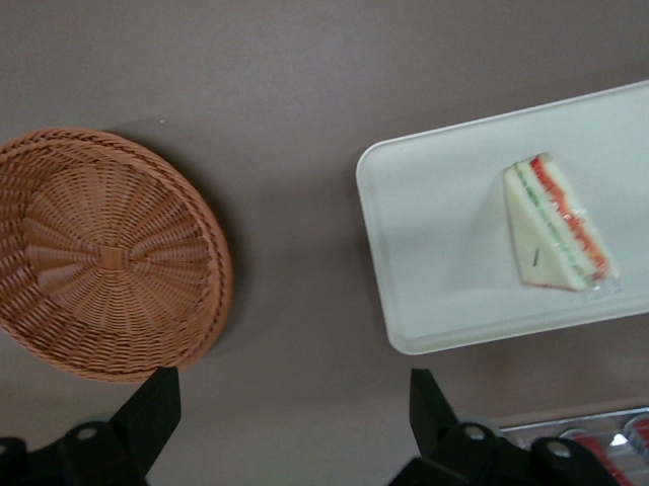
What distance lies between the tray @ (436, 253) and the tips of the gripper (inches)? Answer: about 12.9 inches
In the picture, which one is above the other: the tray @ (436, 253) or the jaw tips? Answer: the tray @ (436, 253)
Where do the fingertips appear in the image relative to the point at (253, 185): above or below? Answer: below
